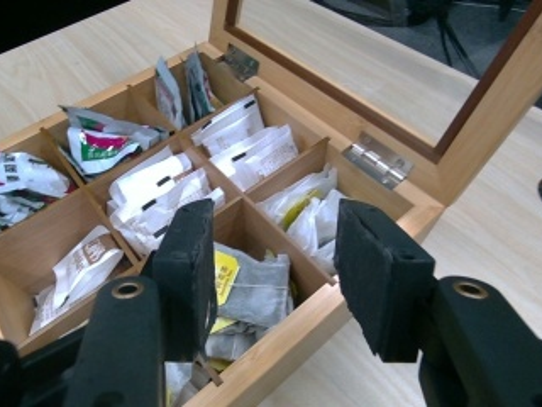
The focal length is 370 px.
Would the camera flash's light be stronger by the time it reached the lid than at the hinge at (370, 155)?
no

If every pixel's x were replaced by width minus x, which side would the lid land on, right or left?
left

